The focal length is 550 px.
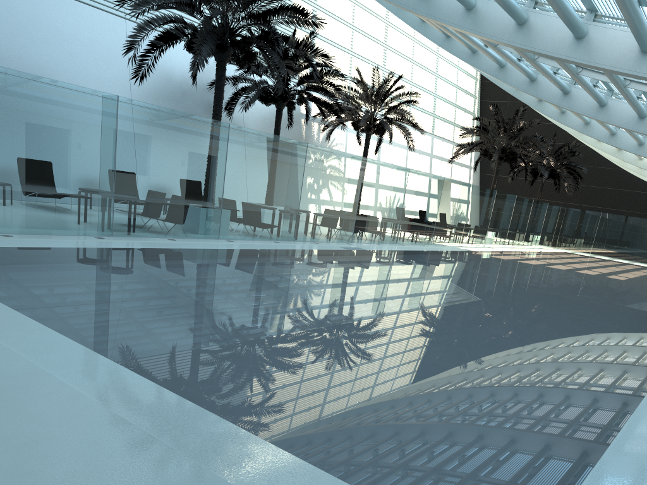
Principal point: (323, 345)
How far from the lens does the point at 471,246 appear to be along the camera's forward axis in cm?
2513

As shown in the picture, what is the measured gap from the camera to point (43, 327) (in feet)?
16.7

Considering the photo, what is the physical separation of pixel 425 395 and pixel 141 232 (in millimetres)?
8677

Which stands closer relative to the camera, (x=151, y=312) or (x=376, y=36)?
(x=151, y=312)

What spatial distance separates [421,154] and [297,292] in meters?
27.3

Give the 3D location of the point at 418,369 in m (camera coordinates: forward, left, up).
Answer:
(5.60, -0.97, -0.25)

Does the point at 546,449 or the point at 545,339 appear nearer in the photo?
the point at 546,449

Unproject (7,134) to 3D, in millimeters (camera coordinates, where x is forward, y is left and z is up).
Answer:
(9076, 5210, 3464)

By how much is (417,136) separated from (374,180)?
16.8 metres

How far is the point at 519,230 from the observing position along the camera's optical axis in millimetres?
29943

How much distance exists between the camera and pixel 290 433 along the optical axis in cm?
372

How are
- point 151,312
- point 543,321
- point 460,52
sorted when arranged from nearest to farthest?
point 151,312
point 543,321
point 460,52

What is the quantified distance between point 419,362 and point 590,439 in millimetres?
1888

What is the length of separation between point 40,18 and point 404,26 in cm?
2153

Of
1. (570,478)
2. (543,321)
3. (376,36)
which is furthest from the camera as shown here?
(376,36)

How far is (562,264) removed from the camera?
23.5 meters

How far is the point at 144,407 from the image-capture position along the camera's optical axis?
3.73 metres

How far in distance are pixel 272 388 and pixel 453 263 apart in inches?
530

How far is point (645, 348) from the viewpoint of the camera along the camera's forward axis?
27.6 feet

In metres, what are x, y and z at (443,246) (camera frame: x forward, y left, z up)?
(22.47, -4.91, 4.01)

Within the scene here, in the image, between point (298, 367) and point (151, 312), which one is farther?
point (151, 312)

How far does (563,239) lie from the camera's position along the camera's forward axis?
36.2 m

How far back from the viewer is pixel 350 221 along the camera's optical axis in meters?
17.4
